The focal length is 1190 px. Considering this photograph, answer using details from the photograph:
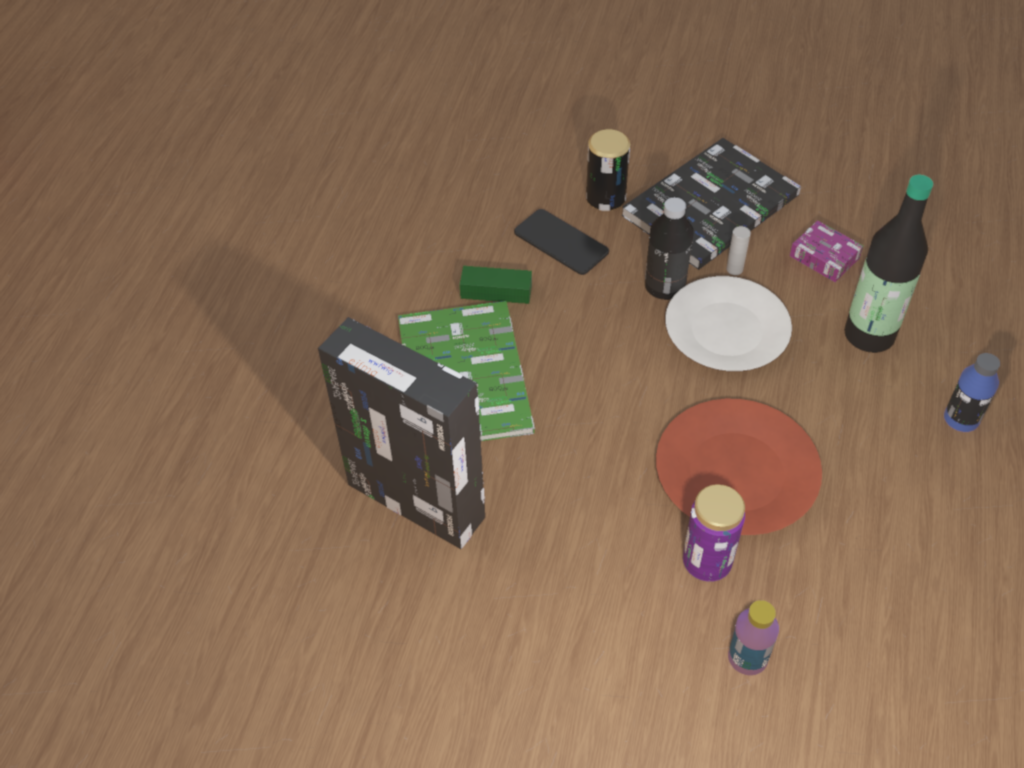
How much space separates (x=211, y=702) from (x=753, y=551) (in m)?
0.71

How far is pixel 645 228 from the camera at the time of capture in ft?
6.29

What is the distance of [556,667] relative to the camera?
1462 mm

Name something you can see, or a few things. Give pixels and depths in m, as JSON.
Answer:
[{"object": "block", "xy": [496, 284], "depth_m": 1.810}, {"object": "box", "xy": [826, 251], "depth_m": 1.849}]

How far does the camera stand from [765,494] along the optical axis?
1.61m

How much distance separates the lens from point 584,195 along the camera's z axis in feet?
6.48

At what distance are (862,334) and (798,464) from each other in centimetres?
24.6

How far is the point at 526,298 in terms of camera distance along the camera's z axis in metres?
1.82

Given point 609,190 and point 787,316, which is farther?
point 609,190

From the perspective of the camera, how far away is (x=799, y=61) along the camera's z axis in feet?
7.17

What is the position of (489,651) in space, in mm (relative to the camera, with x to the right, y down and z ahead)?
(-28, 331, 1476)

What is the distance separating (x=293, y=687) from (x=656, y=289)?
2.615 ft

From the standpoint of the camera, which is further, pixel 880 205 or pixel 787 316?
pixel 880 205

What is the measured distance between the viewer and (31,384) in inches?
68.78

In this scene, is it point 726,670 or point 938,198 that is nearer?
point 726,670

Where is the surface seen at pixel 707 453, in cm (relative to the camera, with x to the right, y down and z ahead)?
(27.0, 9.6, 164.9)

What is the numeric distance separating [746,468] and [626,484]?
16.7cm

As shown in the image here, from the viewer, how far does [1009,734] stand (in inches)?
55.16
